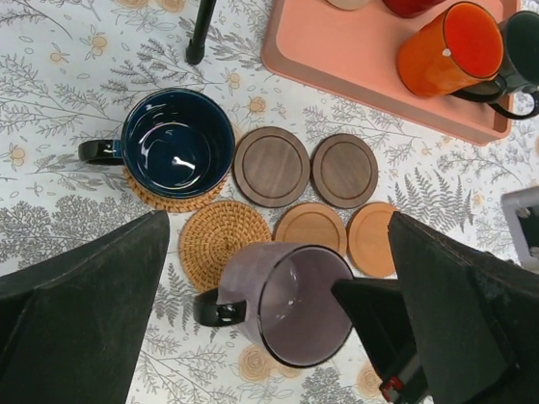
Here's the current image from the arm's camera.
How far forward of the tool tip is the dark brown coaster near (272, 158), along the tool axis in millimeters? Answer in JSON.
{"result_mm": 201}
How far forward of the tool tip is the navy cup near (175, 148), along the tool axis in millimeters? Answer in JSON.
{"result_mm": 178}
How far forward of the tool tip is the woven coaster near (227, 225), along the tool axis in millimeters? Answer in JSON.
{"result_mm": 131}
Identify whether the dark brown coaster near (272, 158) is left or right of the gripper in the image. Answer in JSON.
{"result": "left"}
